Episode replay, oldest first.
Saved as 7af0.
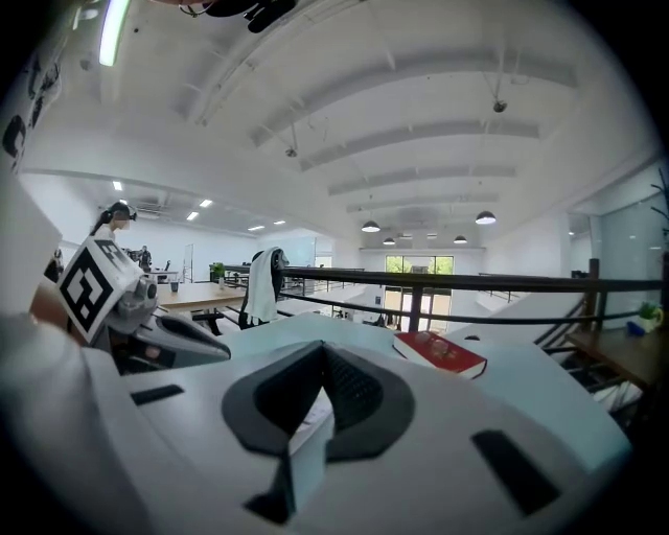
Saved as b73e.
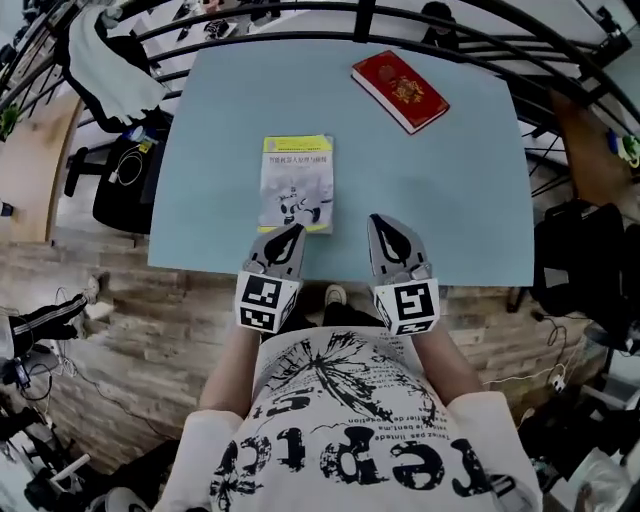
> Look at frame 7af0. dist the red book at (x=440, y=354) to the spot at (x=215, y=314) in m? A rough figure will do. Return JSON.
{"result_m": 1.4}
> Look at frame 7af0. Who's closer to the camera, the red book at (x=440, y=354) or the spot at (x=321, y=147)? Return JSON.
{"result": "red book at (x=440, y=354)"}
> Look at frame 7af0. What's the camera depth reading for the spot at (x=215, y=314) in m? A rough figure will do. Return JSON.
{"result_m": 1.1}
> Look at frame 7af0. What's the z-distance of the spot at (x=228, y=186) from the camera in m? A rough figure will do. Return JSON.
{"result_m": 2.4}
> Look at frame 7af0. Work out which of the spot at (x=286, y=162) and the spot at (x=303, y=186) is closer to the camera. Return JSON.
{"result": "spot at (x=286, y=162)"}
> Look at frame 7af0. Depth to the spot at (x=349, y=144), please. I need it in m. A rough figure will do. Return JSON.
{"result_m": 3.1}
